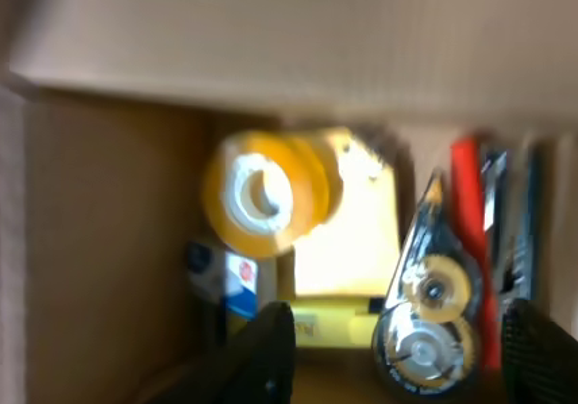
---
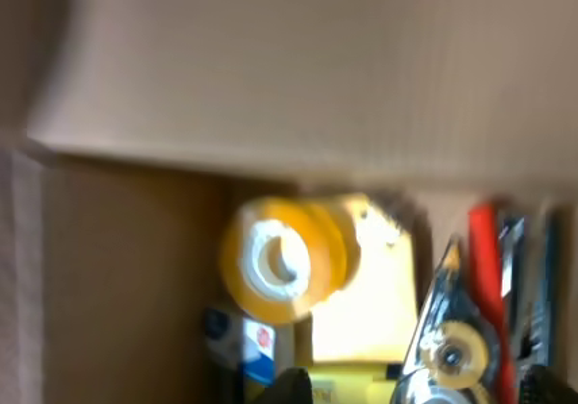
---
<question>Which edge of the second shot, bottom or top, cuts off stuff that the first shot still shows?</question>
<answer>bottom</answer>
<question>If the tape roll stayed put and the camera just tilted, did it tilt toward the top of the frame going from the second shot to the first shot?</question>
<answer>no</answer>
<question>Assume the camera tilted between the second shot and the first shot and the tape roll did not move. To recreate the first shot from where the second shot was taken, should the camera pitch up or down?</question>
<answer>down</answer>
